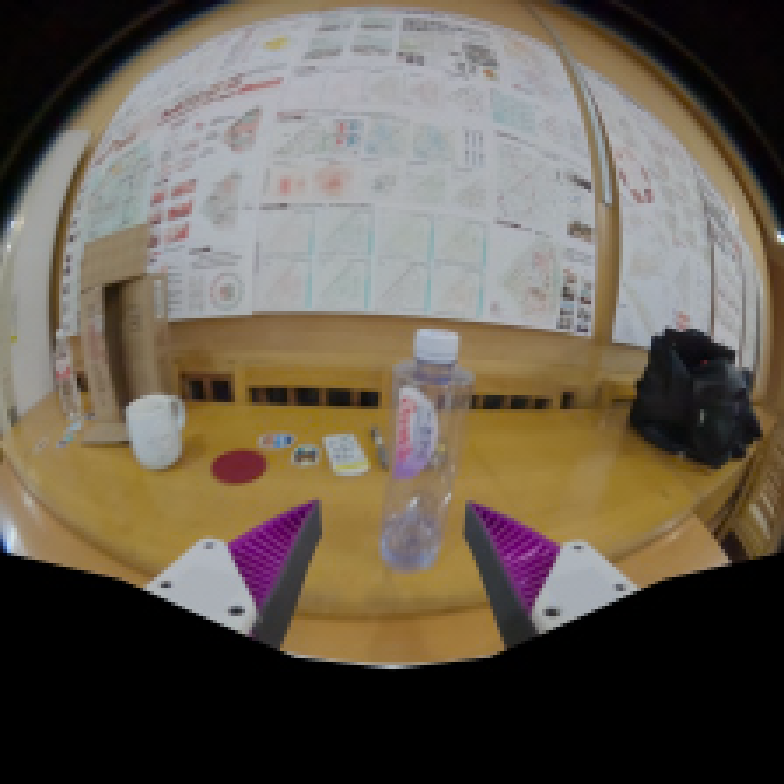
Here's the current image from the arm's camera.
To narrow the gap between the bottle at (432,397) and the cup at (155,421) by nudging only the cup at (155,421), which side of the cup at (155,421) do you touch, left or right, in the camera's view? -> left
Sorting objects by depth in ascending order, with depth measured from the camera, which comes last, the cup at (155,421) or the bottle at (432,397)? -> the cup
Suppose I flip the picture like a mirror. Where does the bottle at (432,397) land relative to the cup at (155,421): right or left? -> left
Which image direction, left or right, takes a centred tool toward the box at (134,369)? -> left
